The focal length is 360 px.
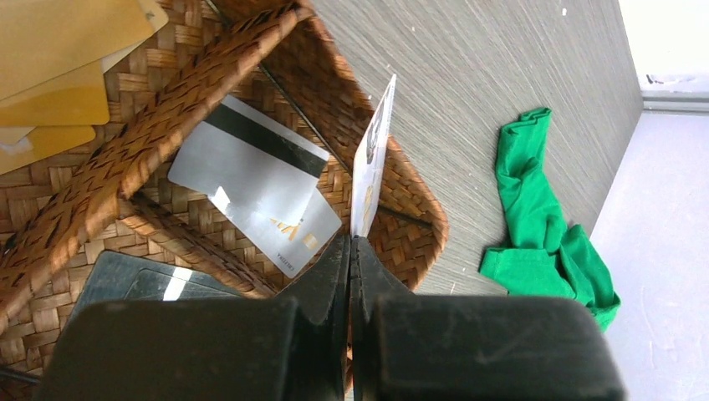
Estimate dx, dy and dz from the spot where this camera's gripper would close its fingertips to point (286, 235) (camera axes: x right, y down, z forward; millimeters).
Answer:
(-42, 3, 86)

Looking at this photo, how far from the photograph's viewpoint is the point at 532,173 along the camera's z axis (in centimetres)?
38.8

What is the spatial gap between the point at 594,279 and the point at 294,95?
52.4 centimetres

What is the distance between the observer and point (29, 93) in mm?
142

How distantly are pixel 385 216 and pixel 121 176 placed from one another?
17.2 centimetres

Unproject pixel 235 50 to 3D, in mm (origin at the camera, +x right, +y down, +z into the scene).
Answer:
(-45, -57, 135)

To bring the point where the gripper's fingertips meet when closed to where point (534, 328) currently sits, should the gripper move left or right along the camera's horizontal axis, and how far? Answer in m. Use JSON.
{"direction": "right", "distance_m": 0.019}

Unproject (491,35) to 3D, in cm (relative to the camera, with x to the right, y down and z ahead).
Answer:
(12.4, -15.2, 32.5)

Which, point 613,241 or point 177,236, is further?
point 613,241

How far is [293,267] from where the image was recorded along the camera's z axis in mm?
246

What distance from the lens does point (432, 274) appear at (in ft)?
1.168

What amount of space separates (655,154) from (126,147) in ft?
2.635

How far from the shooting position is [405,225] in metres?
0.237

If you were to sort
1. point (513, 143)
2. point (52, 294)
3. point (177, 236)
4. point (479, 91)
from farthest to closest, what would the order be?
point (513, 143) > point (479, 91) > point (52, 294) > point (177, 236)

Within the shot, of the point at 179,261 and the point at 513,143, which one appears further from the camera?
the point at 513,143

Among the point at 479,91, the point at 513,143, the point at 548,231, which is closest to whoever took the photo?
the point at 479,91

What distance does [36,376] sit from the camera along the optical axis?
0.168 m

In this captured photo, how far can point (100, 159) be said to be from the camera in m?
0.140

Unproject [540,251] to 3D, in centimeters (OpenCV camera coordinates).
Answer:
(22.0, 5.8, 42.4)

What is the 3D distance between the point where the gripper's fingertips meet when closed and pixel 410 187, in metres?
0.067

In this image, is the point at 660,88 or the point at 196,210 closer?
the point at 196,210

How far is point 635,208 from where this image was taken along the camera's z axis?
2.063 feet

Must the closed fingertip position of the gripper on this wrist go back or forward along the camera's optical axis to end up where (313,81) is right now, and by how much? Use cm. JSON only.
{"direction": "forward", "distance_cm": 2.5}

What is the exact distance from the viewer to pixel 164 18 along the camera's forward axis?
164 millimetres

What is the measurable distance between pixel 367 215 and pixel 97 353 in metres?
0.127

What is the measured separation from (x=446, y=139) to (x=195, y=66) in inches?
8.65

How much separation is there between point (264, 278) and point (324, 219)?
56 millimetres
